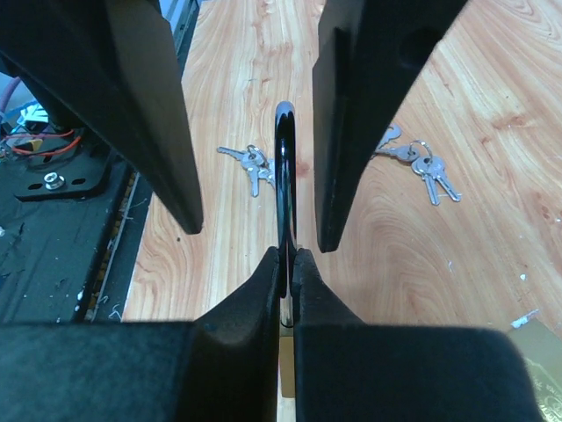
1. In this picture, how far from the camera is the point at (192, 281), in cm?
Approximately 24 centimetres.
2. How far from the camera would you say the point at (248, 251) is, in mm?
Approximately 246 millimetres.
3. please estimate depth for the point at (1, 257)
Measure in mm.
Approximately 272 millimetres.
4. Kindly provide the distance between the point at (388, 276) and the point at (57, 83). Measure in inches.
Approximately 7 inches.
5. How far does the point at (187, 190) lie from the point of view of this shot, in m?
Approximately 0.12 metres.
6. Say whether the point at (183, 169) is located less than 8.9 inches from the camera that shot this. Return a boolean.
True
